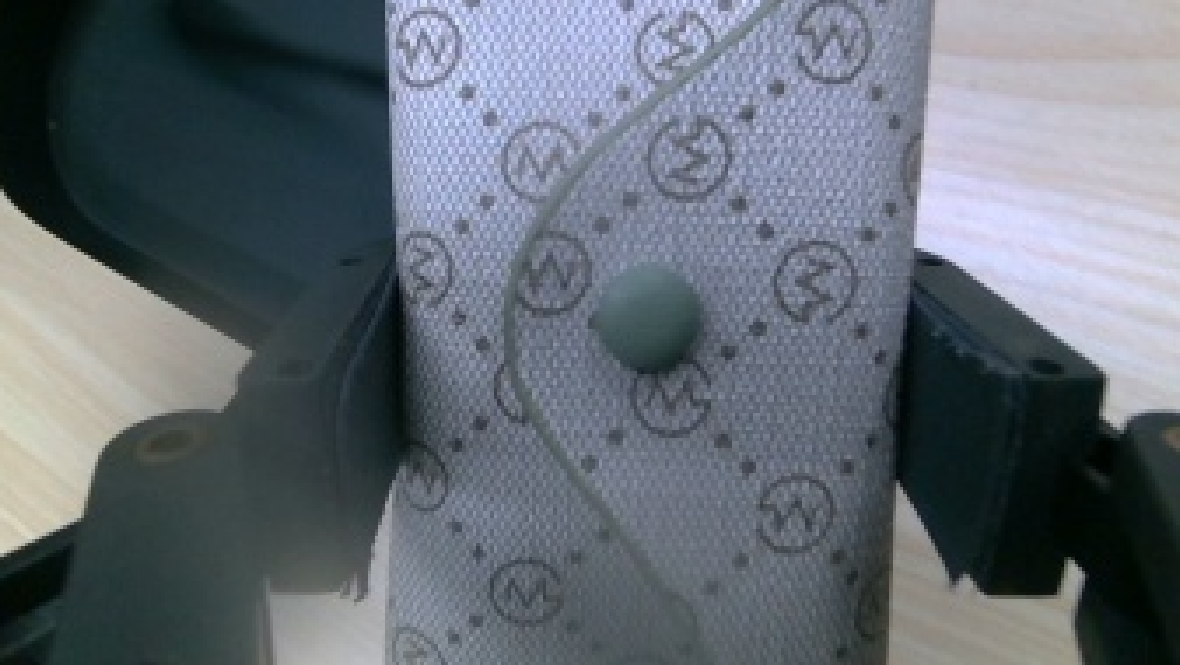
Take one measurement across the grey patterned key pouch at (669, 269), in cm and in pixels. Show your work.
True size ≈ 5.4 cm
Endpoints: (400, 269), (908, 269)
Size in pixels = 908 - 400 = 508 px
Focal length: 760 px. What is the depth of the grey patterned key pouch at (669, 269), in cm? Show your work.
Depth = focal length × true size / size in pixels = 760 × 5.4 / 508 = 8.1 cm
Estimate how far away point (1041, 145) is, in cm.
18.9
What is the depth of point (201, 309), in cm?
25.4
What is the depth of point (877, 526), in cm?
8.2
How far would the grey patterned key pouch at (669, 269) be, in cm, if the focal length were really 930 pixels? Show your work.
Depth = focal length × true size / size in pixels = 930 × 5.4 / 508 = 9.9 cm
